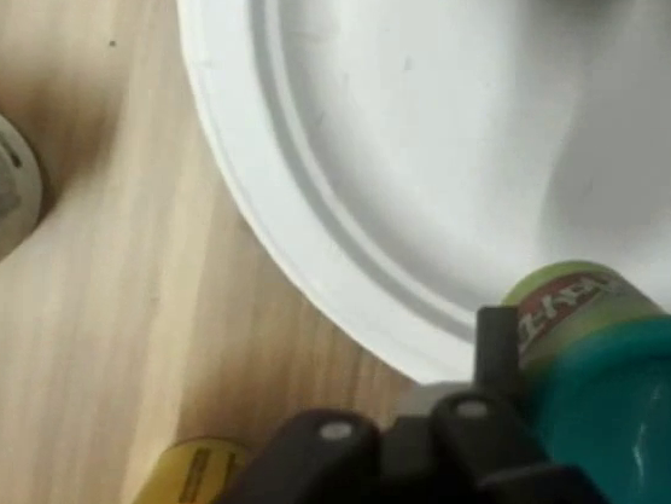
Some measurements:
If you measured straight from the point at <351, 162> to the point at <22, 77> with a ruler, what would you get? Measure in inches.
Around 3.3 in.
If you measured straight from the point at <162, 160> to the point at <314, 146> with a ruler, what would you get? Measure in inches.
Around 1.8 in.
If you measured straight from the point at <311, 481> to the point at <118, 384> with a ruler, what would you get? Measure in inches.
Around 6.6 in.
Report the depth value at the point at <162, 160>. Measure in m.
The point at <162, 160> sits about 0.242 m away.
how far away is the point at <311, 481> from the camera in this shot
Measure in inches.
About 4.3 in from the camera.
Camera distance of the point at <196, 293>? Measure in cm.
Close to 25.4 cm.
